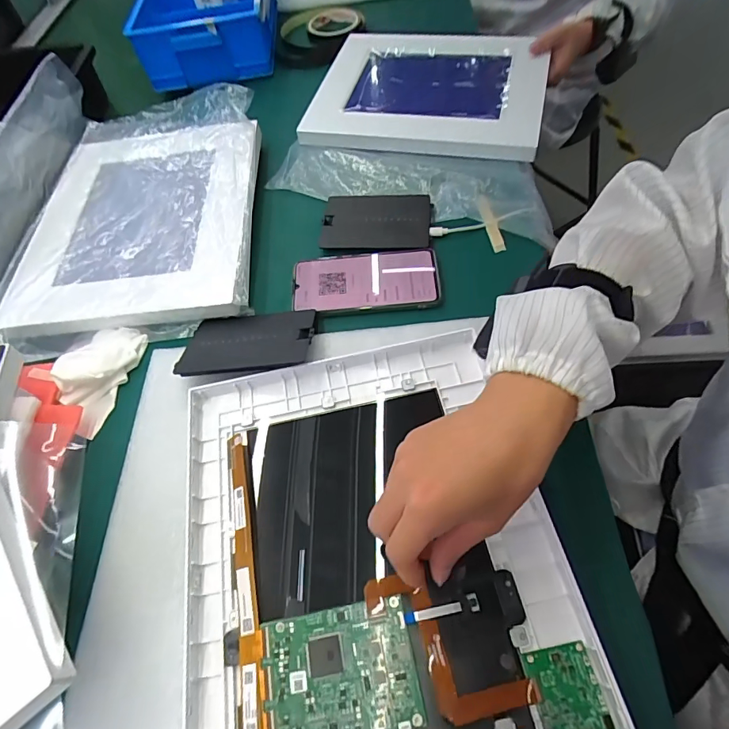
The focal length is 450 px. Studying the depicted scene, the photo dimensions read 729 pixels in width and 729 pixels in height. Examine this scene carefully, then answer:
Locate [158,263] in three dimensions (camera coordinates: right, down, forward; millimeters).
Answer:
(-213, -104, 464)

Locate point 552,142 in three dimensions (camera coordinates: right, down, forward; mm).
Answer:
(402, -474, 959)

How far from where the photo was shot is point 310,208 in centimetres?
52.1

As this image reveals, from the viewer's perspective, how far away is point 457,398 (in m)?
0.376

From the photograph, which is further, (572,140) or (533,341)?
(572,140)

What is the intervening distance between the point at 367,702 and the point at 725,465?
30.3cm

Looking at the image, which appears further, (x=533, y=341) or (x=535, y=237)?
(x=535, y=237)

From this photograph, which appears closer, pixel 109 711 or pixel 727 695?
pixel 109 711

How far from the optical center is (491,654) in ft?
0.915

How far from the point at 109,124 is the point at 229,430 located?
49.9 cm

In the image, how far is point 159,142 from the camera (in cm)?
57.1

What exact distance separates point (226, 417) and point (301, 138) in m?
0.396

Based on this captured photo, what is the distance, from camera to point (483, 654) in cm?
27.9

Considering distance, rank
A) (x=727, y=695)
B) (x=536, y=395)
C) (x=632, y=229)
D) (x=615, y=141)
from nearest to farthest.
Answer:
(x=536, y=395)
(x=632, y=229)
(x=727, y=695)
(x=615, y=141)

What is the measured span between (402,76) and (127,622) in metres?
0.676

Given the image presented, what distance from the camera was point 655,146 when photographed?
167.5cm

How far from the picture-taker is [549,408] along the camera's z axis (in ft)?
0.813

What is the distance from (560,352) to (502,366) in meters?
0.034

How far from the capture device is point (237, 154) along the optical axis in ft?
1.739

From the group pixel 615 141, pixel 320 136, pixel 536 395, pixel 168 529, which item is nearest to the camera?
pixel 536 395

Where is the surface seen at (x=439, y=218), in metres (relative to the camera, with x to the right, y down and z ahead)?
(0.083, -0.162, 0.499)

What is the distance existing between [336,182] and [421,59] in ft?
0.798

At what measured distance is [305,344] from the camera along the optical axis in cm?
40.6
